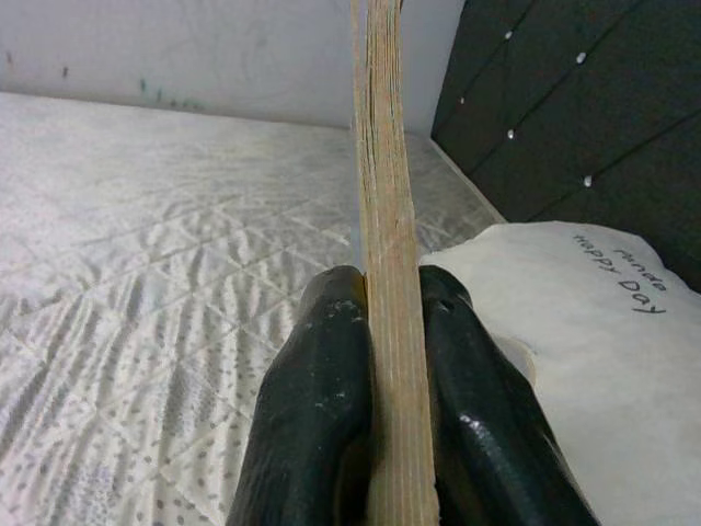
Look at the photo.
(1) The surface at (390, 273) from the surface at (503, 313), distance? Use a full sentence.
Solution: The surface at (390, 273) and the surface at (503, 313) sit about 0.489 meters from each other.
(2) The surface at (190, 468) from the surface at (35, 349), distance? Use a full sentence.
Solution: The surface at (190, 468) and the surface at (35, 349) sit about 0.245 meters from each other.
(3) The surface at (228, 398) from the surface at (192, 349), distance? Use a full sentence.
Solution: The surface at (228, 398) and the surface at (192, 349) sit about 0.089 meters from each other.
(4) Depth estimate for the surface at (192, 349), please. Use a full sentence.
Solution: The distance from the camera to the surface at (192, 349) is 0.546 meters.
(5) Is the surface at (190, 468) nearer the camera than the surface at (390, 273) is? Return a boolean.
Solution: false
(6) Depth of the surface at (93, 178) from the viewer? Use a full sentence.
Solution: From the lens, the surface at (93, 178) is about 0.846 meters away.
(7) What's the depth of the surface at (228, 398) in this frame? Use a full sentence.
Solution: The depth of the surface at (228, 398) is 0.498 meters.
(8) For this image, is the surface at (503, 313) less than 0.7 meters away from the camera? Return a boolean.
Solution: true
